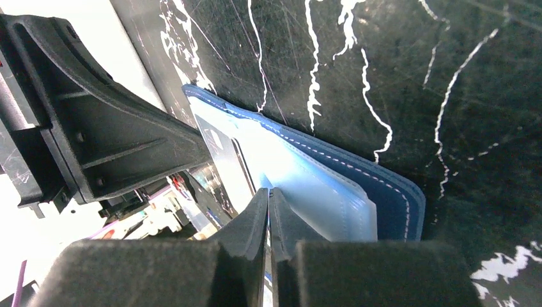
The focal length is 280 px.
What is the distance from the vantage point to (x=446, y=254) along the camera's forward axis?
0.107ft

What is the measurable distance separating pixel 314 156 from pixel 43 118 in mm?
135

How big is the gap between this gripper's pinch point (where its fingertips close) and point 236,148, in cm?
3.0

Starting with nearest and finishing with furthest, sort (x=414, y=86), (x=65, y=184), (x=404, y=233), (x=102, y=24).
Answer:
(x=414, y=86)
(x=404, y=233)
(x=65, y=184)
(x=102, y=24)

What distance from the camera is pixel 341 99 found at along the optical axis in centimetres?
8.1

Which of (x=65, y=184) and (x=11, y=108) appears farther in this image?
(x=65, y=184)

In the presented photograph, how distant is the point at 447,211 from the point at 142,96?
27.0cm

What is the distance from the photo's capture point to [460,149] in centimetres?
6.1

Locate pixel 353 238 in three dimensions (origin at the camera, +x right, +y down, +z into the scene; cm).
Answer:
(3.0, 3.0, 10.3)

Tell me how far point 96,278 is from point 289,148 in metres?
0.087

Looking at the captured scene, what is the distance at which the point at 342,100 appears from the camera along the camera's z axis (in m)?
0.081

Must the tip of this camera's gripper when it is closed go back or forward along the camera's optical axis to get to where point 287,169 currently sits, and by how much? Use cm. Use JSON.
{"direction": "back", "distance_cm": 2.8}

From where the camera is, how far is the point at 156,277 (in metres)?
0.031

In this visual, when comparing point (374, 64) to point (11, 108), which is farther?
point (11, 108)

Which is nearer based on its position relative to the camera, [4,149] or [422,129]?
[422,129]

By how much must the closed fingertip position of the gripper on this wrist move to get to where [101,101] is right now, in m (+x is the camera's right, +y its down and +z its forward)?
(-0.094, -0.050, 0.006)

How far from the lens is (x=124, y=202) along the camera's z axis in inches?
18.02

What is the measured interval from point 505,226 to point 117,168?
7.35 inches

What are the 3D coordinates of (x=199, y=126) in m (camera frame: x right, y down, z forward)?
(-0.046, -0.019, 0.175)

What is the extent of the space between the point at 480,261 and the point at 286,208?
0.062 meters

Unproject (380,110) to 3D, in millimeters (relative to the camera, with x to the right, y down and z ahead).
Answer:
(28, -12, 72)

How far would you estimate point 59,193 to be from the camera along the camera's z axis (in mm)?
147

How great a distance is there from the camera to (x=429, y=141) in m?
0.066

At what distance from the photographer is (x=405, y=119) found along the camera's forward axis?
0.068m

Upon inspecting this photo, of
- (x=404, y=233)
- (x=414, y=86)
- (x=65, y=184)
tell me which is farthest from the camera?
(x=65, y=184)

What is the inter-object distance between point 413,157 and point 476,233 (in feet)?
0.081

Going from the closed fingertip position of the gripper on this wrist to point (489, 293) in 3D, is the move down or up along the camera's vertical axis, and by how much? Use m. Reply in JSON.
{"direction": "down", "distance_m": 0.019}
